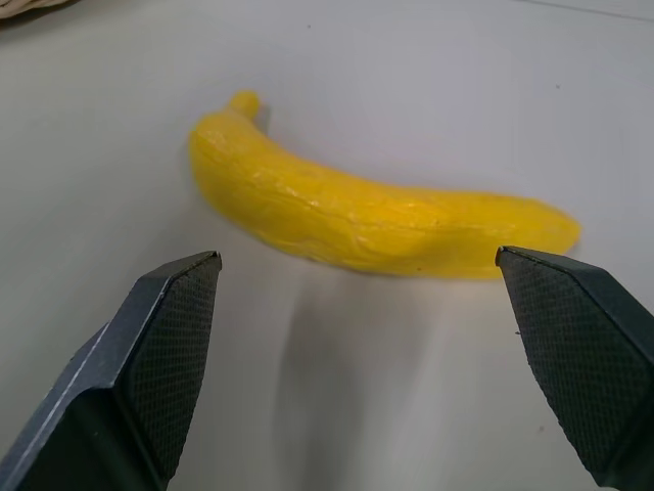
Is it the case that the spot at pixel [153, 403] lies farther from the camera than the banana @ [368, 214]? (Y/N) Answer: N
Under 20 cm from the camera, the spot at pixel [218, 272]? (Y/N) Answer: Y
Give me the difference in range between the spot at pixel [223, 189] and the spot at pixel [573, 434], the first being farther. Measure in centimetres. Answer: 8.1 cm
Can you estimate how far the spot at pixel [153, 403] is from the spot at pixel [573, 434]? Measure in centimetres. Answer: 7.3 cm
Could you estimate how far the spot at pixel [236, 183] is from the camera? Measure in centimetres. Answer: 14.7 cm
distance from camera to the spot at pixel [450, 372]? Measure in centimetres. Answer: 12.6 cm
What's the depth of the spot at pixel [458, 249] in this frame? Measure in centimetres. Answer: 13.8 cm
